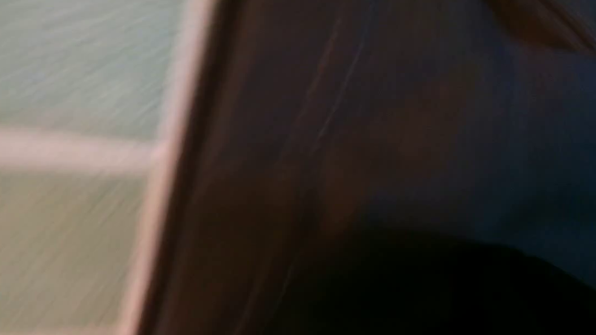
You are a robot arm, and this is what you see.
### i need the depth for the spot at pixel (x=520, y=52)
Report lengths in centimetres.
around 12.6cm

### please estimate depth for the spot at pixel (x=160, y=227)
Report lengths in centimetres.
around 10.0cm

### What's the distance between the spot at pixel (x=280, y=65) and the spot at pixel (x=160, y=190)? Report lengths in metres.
around 0.034m

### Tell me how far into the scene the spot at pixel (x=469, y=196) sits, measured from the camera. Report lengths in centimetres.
around 12.3cm

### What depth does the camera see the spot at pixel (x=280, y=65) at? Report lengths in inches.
around 4.0in

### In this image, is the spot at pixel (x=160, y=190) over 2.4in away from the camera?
yes

